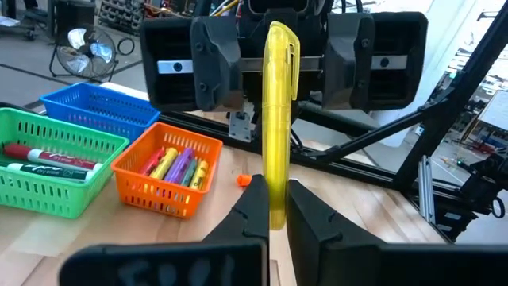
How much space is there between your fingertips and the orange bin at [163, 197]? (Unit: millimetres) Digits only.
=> 228
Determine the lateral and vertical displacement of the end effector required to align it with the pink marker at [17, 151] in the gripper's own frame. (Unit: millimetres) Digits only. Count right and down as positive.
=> (-304, 58)
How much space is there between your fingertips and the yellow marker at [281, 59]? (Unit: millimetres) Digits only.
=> 55
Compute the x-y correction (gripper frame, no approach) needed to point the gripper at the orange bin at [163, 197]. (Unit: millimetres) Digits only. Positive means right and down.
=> (-120, 104)
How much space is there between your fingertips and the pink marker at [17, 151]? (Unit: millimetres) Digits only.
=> 364
